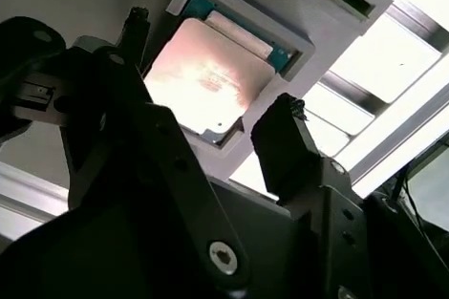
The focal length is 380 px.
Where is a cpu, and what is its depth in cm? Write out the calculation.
Location: (207, 75)
Edge pixels: (163, 48), (247, 110)
Apparent size = sqrt((247 - 163)**2 + (110 - 48)**2) = 104 px
Actual size ~ 4.3 cm
Distance from the camera = focal length * actual size / apparent size = 380 * 4.3 / 104 = 15.7 cm
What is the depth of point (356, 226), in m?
0.089
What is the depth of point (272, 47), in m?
0.145
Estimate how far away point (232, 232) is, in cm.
6.8
